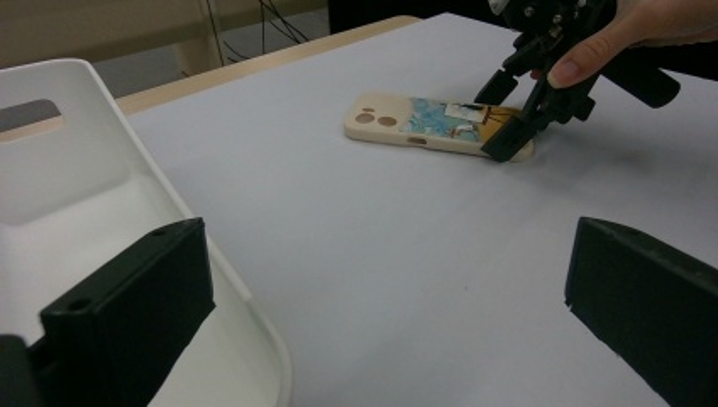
[INFO] the surface at <430, 192> → the white bin at <102, 211> length: 24.7cm
[INFO] phone case position in the image: <436, 126>
[INFO] depth at the surface at <617, 326>: 7.8cm
